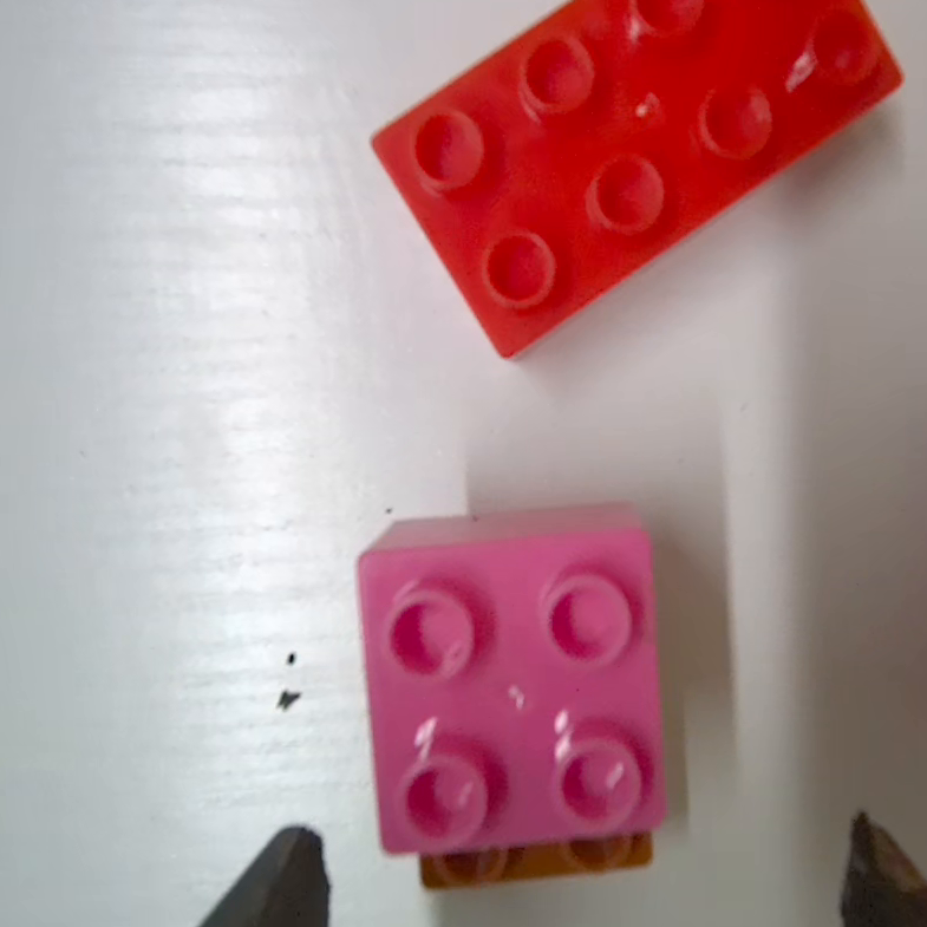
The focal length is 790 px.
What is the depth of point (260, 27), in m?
0.11
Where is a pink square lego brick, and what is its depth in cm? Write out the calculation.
Location: (507, 606)
Edge pixels: (368, 691), (657, 667)
Size in the image = √((657 - 368)² + (691 - 667)²) = 290 px
Physical size ≈ 3.2 cm
Distance from the camera = focal length · physical size / size in the image = 790 · 3.2 / 290 = 8.7 cm
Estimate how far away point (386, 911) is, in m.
0.12
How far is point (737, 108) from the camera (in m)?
0.10
